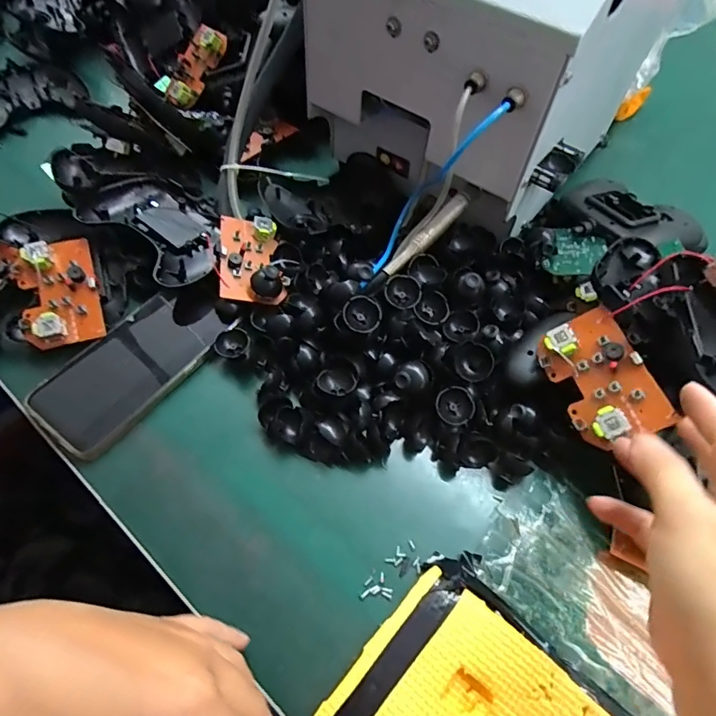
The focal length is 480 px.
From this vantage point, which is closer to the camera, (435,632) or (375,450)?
(435,632)

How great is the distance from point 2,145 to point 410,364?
1.811ft

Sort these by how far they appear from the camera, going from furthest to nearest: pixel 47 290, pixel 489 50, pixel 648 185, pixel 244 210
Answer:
pixel 648 185 → pixel 244 210 → pixel 47 290 → pixel 489 50

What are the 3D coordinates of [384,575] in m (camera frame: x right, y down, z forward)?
(0.017, 0.142, 0.312)

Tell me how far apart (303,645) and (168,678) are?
0.412 feet

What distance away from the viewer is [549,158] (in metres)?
0.387

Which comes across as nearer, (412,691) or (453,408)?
(412,691)

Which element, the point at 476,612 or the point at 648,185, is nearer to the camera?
the point at 476,612

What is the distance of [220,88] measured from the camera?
541 mm

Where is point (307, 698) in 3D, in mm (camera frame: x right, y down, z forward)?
(-29, 193, 271)

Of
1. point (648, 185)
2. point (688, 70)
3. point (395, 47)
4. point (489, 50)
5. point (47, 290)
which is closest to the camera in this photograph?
point (489, 50)

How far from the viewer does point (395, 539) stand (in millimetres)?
326

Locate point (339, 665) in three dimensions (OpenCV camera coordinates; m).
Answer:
(-0.011, 0.182, 0.283)

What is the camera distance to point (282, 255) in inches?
16.93

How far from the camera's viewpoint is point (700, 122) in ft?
2.041

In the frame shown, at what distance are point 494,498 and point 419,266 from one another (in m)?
0.188

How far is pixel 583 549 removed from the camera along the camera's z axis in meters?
0.331

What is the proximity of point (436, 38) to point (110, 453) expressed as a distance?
1.225 feet

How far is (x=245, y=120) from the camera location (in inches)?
18.29

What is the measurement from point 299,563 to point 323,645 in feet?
0.162

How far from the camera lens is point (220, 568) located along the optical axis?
12.14 inches

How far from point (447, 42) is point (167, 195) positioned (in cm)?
28.1

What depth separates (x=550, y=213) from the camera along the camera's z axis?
48.4 centimetres
